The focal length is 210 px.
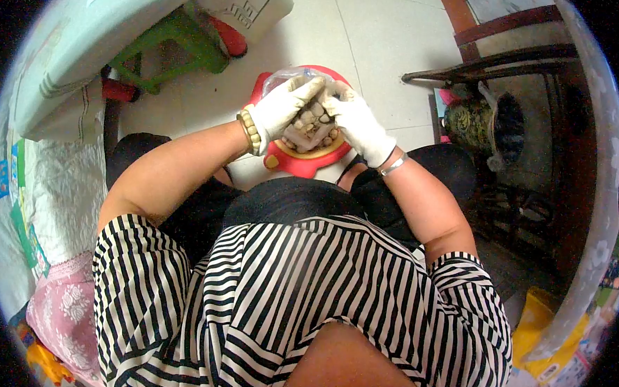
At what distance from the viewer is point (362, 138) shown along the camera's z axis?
30.6 centimetres

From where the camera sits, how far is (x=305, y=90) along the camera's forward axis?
0.925ft

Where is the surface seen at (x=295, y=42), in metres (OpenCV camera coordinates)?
(-0.046, -0.510, 0.590)

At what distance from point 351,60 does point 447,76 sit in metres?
0.348

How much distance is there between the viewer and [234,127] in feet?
0.894

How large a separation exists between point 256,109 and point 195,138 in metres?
0.099

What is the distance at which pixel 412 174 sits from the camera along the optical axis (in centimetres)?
30.8

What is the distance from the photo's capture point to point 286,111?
28.9 cm

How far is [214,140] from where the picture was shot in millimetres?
254

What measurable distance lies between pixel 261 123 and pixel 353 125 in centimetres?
13.3

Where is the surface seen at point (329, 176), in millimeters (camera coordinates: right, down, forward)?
(67, -58, 706)

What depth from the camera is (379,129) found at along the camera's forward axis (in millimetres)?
307

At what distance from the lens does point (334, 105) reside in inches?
12.16

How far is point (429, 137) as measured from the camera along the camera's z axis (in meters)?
0.733

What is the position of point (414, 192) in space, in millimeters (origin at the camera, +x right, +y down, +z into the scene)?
(163, -3, 305)

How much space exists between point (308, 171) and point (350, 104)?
31.6 centimetres
